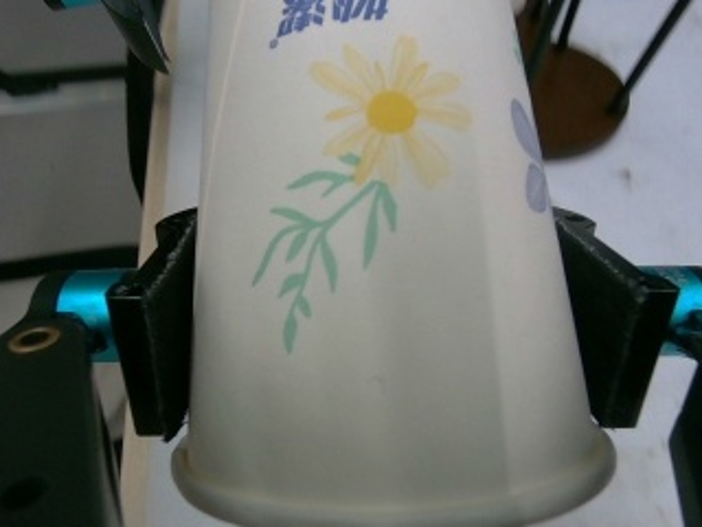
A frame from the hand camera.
What's the range from the camera to the cup at (x=382, y=286)? Reply in plain English.
=> The depth is 6.2 cm.
distance camera pixel (x=661, y=471)
Reply in plain English.
=> 18.6 cm or so.
Checking: how far is pixel (x=573, y=40) from my camera right now? Reply in plain English.
=> Its depth is about 34.0 cm.
how far away is pixel (x=637, y=323) from the camera in this shot
Reply in plain English.
=> Its depth is about 7.3 cm.
Can you tell how far pixel (x=409, y=172) is from the camera? Reply in plain English.
=> Somewhere near 6.5 cm.
please estimate depth for pixel (x=159, y=405)
Reply in plain English.
=> About 7.6 cm.
Guess how far pixel (x=409, y=400) is from the lens. Reply in plain English.
=> Approximately 6.1 cm.
